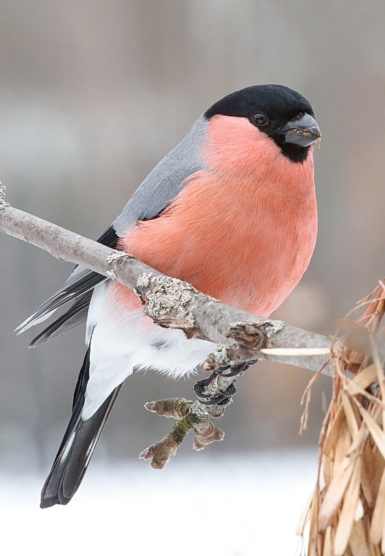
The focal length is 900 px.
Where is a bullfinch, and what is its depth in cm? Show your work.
Pixel: (196, 242)
Endpoints: (42, 506), (303, 98)
Size in the image = sqrt((303 - 42)**2 + (506 - 98)**2) = 484 px
True size ~ 15.0 cm
Distance = focal length * true size / size in the image = 900 * 15.0 / 484 = 27.9 cm
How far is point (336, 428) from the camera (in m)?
0.18
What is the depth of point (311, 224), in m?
0.28
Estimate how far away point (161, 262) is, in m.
0.27
